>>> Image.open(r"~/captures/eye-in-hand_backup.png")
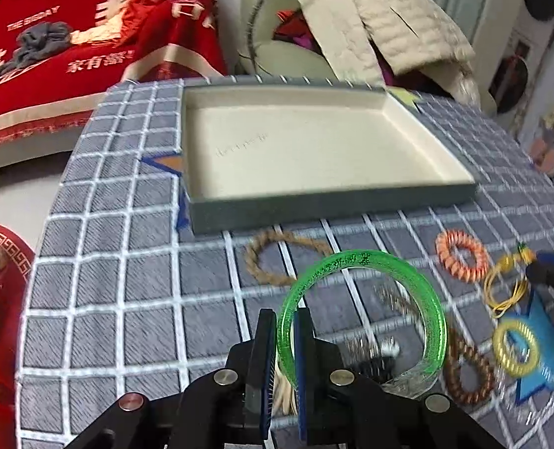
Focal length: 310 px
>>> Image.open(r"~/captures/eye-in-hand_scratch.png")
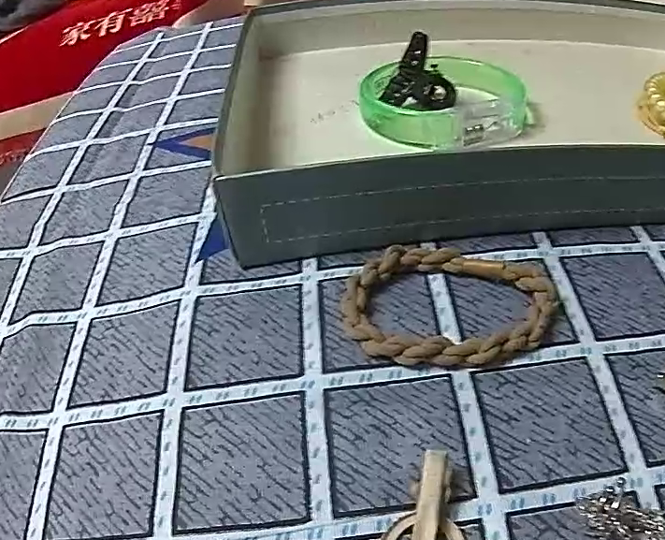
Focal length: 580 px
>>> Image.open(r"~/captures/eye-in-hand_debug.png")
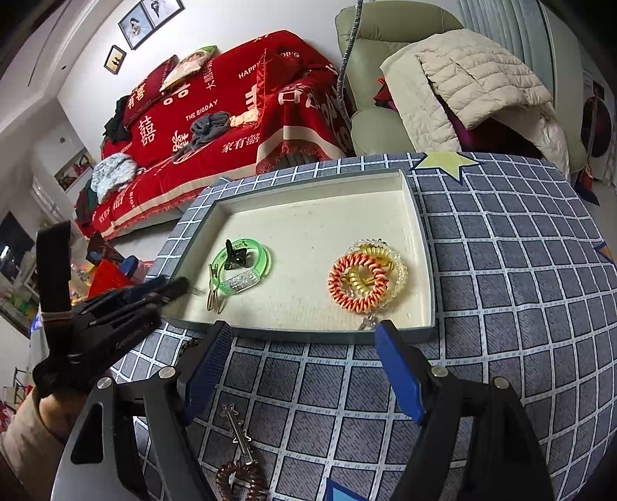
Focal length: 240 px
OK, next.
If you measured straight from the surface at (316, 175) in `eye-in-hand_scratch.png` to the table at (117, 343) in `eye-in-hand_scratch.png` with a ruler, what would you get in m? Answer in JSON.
{"estimate_m": 0.080}

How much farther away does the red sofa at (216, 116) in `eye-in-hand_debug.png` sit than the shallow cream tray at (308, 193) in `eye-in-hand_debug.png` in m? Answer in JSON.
{"estimate_m": 0.851}

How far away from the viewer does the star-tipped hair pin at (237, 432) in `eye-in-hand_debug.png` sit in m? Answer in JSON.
{"estimate_m": 0.161}

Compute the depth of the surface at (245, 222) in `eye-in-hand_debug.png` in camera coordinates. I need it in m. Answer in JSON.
{"estimate_m": 0.347}

